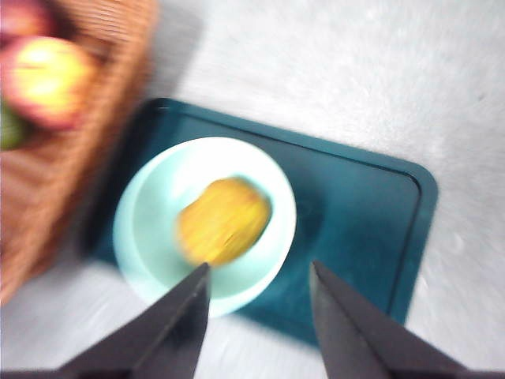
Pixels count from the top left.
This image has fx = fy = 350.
Prompt: How far left or right should I steer the arm to line up with the golden fruit at (222, 220)?
1) left by 2.6 cm
2) right by 2.6 cm
Response: 1)

Prompt: How far is the golden fruit at (222, 220) beyond where the jaws currently end, along the gripper axis?
1) 6.3 cm
2) 12.1 cm
Response: 2)

